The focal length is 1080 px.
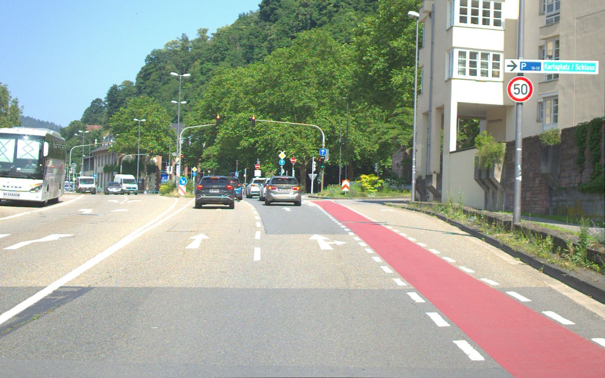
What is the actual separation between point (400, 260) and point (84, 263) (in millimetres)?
5388

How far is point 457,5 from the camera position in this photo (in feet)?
187

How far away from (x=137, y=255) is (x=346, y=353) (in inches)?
426

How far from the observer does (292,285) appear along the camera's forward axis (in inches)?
578

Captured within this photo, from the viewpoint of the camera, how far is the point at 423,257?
63.6 ft

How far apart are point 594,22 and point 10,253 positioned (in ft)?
116

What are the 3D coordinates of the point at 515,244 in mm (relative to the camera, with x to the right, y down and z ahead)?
(4299, 1187, 21627)

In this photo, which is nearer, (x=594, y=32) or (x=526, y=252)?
(x=526, y=252)

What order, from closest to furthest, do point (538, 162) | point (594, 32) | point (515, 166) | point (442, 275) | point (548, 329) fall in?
point (548, 329) → point (442, 275) → point (538, 162) → point (515, 166) → point (594, 32)

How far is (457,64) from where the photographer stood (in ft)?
186

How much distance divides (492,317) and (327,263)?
6.91m

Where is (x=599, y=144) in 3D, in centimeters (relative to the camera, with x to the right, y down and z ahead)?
(981, -133, 3545)

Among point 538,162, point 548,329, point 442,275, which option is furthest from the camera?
point 538,162

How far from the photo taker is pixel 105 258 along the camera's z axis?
18.8 m

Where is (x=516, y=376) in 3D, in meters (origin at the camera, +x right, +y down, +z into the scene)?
(1.63, 1.43, 8.12)

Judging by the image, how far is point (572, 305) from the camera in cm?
1245

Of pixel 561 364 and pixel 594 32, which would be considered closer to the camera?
pixel 561 364

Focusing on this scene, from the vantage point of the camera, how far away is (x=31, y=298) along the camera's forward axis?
12.9 m

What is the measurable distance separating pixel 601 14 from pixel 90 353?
4297cm

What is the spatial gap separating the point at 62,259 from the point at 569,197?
72.7 feet

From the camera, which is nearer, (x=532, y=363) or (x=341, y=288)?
(x=532, y=363)

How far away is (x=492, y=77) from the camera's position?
55.9 meters

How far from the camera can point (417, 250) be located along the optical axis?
2100cm
